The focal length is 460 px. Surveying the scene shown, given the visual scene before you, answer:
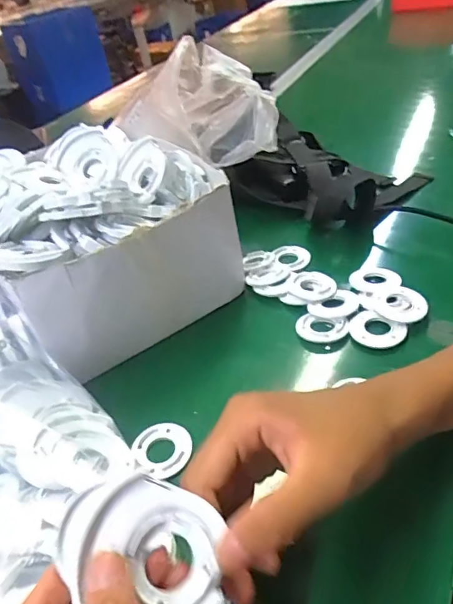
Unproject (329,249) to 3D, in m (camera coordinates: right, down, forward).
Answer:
(0.121, -0.062, 0.540)

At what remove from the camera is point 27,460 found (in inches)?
10.90

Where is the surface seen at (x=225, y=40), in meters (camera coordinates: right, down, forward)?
(-0.003, -0.803, 1.421)

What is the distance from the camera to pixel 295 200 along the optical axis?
0.54m

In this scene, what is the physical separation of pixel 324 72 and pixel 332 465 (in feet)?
4.10

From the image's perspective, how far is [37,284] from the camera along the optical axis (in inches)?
12.66

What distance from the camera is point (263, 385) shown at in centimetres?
37.1

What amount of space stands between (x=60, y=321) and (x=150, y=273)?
7.8 centimetres

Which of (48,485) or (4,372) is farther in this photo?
(4,372)

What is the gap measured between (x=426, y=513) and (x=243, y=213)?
40.2 cm

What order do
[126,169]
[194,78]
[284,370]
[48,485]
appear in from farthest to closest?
[194,78]
[126,169]
[284,370]
[48,485]

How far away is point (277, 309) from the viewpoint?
42.8 cm

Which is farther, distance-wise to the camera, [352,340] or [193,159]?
[193,159]

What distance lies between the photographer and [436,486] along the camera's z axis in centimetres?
27.3

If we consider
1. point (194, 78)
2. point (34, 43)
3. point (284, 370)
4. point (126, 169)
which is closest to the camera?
point (284, 370)

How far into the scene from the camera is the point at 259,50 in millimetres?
1425

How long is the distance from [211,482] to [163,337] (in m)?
0.22

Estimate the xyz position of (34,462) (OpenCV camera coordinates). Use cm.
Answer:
(-11.5, 9.6, 27.7)

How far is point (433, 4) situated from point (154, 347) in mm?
1375

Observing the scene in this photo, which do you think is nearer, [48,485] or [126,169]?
[48,485]

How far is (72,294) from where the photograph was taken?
338 millimetres

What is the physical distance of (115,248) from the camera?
0.34 meters

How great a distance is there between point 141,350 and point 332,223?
26.5 centimetres
